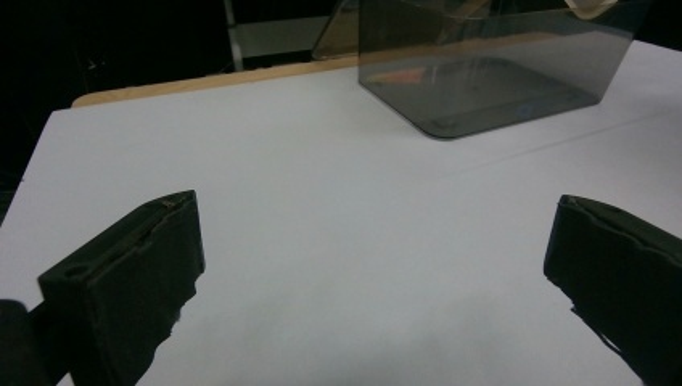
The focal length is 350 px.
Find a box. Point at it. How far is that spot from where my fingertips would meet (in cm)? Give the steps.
Where the fingertips would meet: pixel (370, 216), depth: about 11.4 cm
Box: pixel (480, 66), depth: about 27.0 cm
Ahead = object depth - fingertip depth = 27.0 - 11.4 = 15.6 cm
Right of the fingertips: about 9.8 cm
Down from the fingertips: about -10.6 cm
Total distance = sqrt(ahead^2 + right^2 + down^2) = sqrt(15.6^2 + 9.8^2 + (-10.6)^2) = 21.3 cm
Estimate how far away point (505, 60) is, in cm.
27.7
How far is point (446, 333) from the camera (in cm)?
16.5
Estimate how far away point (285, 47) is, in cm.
172.7
